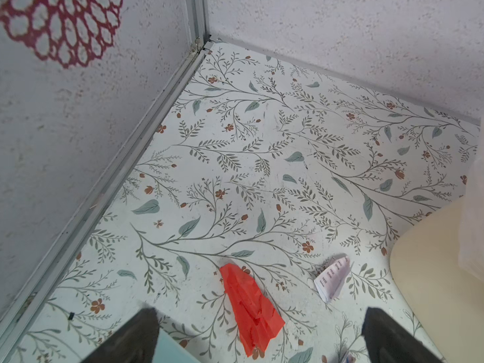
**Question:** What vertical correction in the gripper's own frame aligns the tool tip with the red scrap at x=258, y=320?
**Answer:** 14.3 cm down

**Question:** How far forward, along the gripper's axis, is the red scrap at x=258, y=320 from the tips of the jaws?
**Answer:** 10.3 cm

